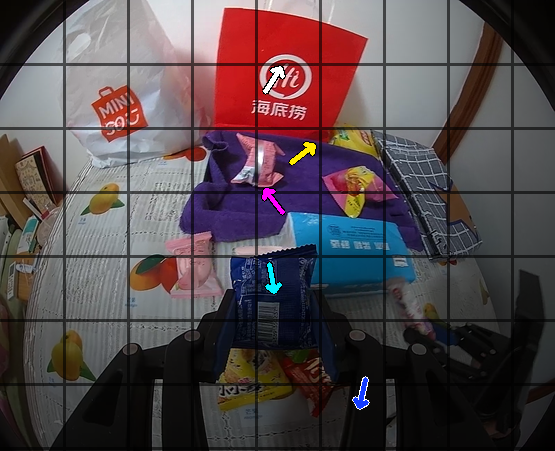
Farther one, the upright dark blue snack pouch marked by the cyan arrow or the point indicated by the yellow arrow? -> the point indicated by the yellow arrow
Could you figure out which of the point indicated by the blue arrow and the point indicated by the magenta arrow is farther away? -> the point indicated by the magenta arrow
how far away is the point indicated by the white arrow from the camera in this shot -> 258mm
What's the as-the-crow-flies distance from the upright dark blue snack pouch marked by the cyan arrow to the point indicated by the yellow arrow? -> 354mm
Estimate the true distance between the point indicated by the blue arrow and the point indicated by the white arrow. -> 387mm
